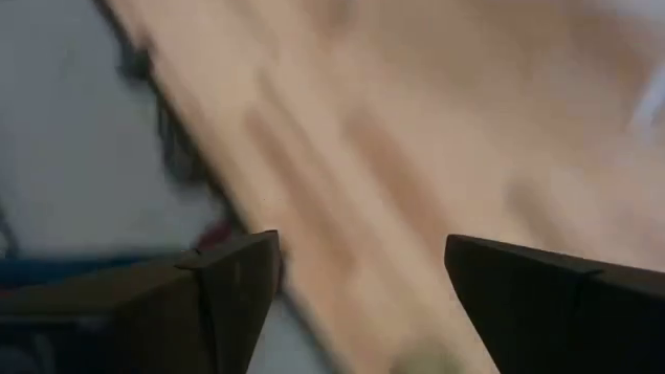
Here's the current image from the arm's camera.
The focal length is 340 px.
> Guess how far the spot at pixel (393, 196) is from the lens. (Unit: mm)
It's 347 mm away.
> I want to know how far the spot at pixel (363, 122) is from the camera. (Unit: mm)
It's about 355 mm away.
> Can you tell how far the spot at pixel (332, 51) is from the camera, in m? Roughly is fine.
0.36 m from the camera.
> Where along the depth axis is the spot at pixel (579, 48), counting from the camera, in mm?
Depth: 309 mm.
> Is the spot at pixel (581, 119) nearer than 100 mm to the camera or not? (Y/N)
N
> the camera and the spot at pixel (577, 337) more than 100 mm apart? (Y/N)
N
